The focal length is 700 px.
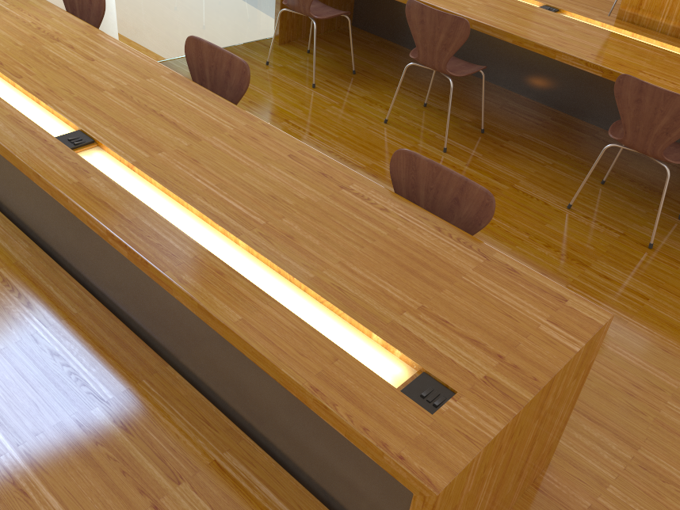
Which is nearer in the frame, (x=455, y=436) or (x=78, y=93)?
(x=455, y=436)

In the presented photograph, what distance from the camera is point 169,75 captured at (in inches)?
105

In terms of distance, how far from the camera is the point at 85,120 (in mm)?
2324

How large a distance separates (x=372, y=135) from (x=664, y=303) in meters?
1.68

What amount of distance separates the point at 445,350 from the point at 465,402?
16 cm

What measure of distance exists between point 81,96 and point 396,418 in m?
1.70

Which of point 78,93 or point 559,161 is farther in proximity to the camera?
point 559,161

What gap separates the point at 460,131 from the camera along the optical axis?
12.8ft

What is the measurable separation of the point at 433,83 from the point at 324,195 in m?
2.54

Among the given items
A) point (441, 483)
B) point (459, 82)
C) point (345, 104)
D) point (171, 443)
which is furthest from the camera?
point (459, 82)

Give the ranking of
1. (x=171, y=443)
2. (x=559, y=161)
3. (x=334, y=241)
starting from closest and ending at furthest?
(x=171, y=443)
(x=334, y=241)
(x=559, y=161)

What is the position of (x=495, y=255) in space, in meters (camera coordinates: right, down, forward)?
(0.43, 0.00, 1.94)

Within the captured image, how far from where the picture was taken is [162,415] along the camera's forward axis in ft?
5.86

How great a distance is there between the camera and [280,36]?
15.2ft

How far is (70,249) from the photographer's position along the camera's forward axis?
214 centimetres

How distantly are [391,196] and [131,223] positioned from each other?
76 centimetres

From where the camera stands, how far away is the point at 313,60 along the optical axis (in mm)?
4498

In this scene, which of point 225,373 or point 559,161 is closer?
point 225,373

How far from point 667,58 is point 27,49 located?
2.89 metres

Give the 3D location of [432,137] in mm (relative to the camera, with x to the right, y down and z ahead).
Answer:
(501, -638, 3795)

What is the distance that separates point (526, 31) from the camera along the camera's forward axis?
11.5ft

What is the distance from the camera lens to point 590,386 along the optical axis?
241cm

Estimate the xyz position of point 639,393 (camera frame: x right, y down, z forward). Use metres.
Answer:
(1.03, 0.48, 2.41)
